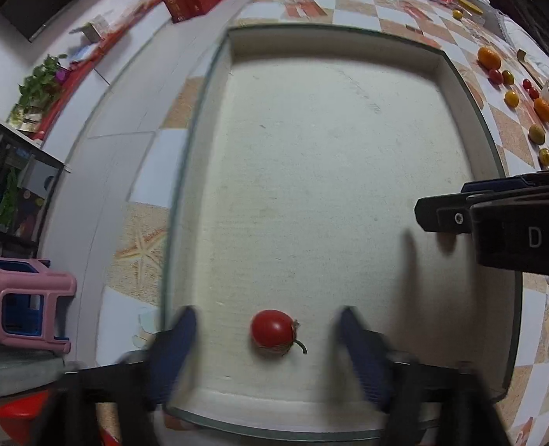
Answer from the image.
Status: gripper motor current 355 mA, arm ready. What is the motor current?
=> 355 mA
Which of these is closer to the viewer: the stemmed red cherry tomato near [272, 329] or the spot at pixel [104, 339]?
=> stemmed red cherry tomato near [272, 329]
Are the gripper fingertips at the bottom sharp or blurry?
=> Blurry
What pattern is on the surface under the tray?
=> Checkered
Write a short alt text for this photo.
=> A robot gripper reaches toward a small red fruit with a green stem in a pale tray.
